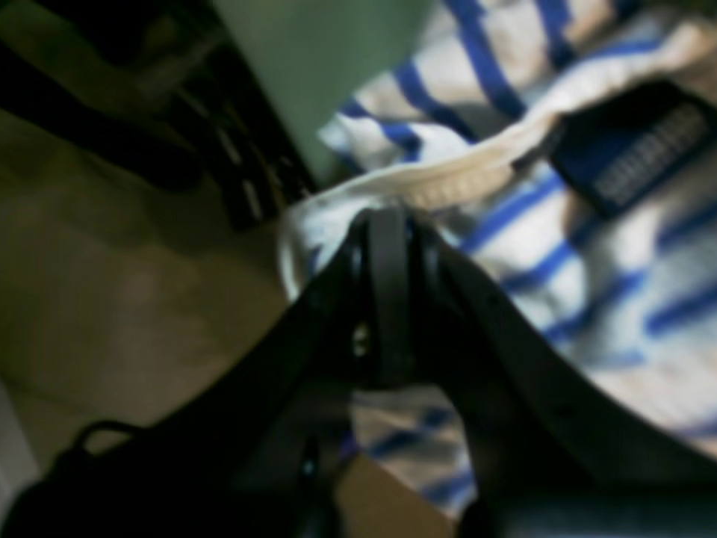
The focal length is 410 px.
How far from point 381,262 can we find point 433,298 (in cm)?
1.6

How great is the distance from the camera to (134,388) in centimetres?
101.5

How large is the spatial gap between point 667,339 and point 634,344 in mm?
13

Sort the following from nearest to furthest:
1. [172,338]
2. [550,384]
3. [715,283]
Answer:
[550,384]
[715,283]
[172,338]

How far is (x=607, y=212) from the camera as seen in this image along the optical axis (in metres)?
0.142

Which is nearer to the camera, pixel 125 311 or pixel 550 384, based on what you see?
pixel 550 384

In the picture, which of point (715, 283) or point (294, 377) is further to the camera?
point (715, 283)

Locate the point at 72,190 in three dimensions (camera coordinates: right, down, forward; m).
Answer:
(-0.682, -0.188, 1.068)

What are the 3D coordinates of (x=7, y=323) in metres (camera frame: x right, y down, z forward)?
(-0.857, 0.135, 1.103)

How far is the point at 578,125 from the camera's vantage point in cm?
14.6

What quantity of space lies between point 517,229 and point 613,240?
3.7 centimetres

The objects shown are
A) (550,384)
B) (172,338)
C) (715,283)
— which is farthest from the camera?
(172,338)

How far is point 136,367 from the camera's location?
101.5 centimetres

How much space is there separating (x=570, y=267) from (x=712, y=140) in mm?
70

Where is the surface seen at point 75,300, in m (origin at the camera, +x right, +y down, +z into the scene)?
(-0.668, 0.074, 1.057)

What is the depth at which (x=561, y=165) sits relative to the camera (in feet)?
0.479

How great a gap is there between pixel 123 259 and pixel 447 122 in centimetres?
104.7

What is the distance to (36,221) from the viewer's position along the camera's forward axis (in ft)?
3.584

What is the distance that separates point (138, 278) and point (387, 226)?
1.053 meters

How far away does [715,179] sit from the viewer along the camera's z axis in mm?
135

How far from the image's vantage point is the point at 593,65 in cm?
13.9

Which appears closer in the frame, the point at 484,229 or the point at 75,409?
the point at 484,229

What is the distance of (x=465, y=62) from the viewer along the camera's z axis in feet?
0.497
